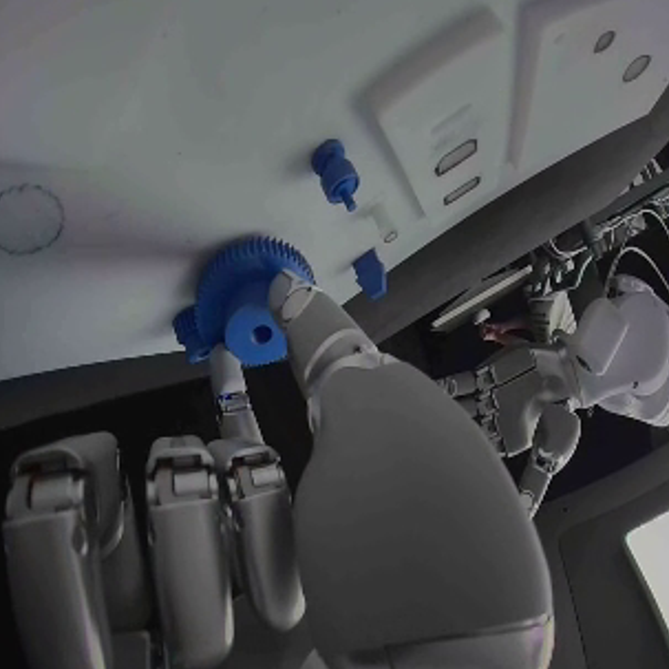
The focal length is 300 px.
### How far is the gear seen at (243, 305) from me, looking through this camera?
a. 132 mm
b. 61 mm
a. 132 mm

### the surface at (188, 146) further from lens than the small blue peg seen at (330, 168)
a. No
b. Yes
a. No

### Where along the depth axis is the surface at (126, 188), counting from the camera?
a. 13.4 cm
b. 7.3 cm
b. 7.3 cm

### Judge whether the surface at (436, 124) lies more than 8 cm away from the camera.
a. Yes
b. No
a. Yes

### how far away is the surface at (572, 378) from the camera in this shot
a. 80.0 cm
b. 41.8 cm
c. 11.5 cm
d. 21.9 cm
d. 21.9 cm

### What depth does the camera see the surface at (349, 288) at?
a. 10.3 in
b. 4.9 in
a. 10.3 in

